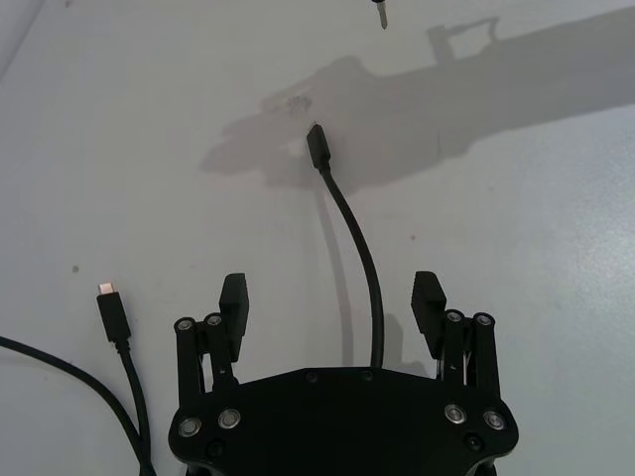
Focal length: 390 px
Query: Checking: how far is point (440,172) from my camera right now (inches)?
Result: Roughly 9.7in.
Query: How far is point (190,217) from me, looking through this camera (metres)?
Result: 0.287m or so.
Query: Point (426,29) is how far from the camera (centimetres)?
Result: The depth is 28.8cm.
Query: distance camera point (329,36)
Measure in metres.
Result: 0.313m or so.
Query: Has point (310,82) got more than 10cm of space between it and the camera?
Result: yep
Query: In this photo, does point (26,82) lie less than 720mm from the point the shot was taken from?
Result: yep
